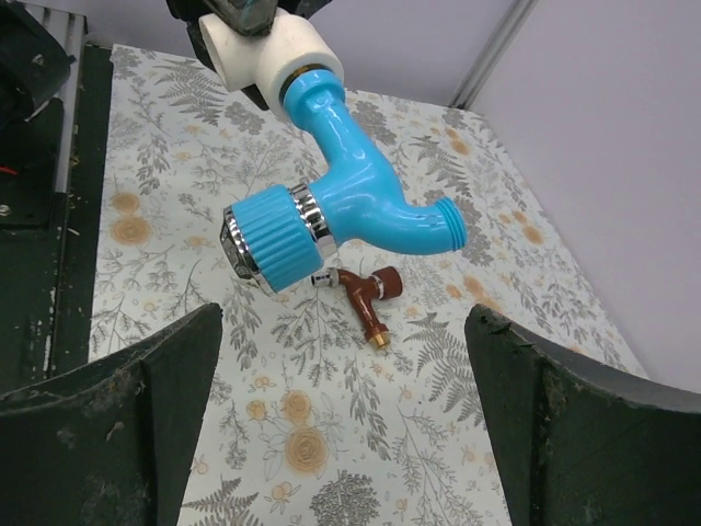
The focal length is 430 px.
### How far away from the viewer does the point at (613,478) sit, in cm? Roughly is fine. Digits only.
7

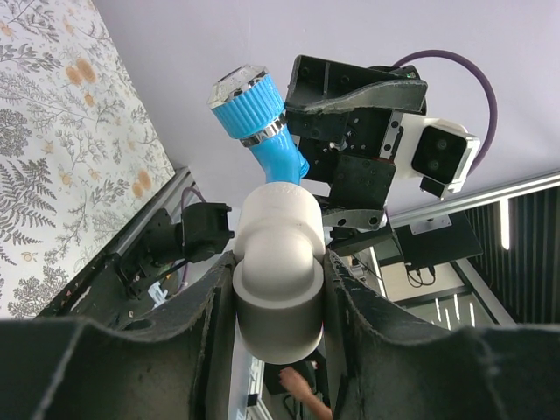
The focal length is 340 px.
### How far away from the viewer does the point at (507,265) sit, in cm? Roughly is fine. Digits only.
373

